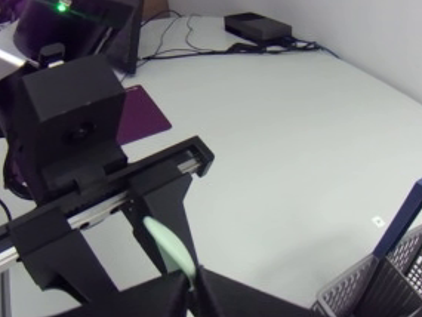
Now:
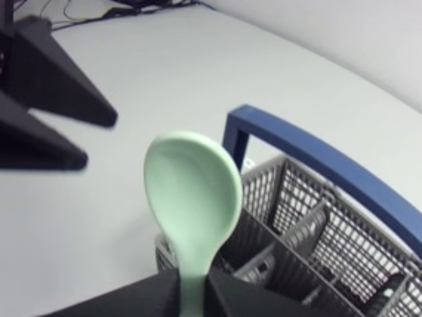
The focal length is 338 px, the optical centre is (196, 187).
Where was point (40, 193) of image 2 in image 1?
hidden
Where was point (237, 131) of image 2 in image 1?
[421, 198]
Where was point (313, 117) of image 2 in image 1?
out of view
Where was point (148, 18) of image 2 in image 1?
[273, 58]
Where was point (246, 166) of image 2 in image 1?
[377, 224]
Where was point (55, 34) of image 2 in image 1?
[180, 62]
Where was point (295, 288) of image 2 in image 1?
out of view
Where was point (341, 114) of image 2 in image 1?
out of view
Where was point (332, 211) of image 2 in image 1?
out of view
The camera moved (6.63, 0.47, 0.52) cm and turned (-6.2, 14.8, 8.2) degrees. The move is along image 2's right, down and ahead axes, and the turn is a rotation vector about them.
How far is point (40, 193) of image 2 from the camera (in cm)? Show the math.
Match in image 1: hidden, so can't triangulate
Estimated depth ~ 44.1 cm
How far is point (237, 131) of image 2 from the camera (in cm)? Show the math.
Match in image 1: (421, 198)
Lens distortion: too large to triangulate
Estimated depth ~ 21.0 cm
